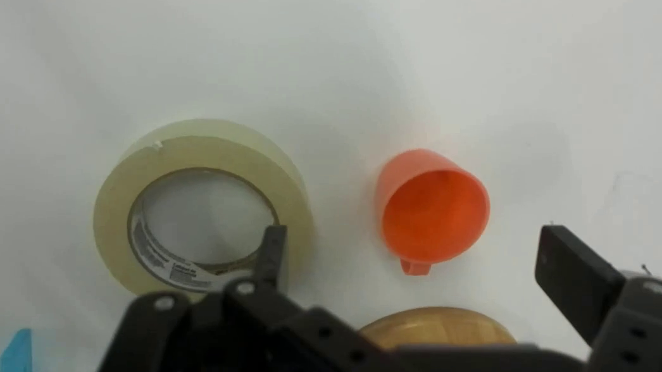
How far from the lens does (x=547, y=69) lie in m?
0.261

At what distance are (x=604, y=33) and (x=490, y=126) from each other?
7.6 cm

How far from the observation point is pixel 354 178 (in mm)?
278

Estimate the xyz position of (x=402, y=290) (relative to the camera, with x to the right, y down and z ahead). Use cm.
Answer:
(4.9, 7.2, 32.0)

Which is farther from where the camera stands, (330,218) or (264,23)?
(330,218)

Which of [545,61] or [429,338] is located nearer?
[545,61]

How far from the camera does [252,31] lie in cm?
23.5

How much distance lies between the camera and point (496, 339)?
321 millimetres

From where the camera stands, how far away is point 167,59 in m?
0.235

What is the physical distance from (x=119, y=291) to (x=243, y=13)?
0.190 metres

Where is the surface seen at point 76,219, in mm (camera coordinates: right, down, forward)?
(-150, 20, 270)

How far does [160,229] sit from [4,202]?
87mm

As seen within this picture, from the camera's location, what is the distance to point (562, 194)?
30.0 centimetres

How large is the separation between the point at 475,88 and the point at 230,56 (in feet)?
0.445

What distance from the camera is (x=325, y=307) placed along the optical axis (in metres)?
0.318

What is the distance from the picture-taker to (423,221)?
0.932 ft

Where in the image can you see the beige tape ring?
[112, 217]

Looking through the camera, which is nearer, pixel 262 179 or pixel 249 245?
pixel 262 179
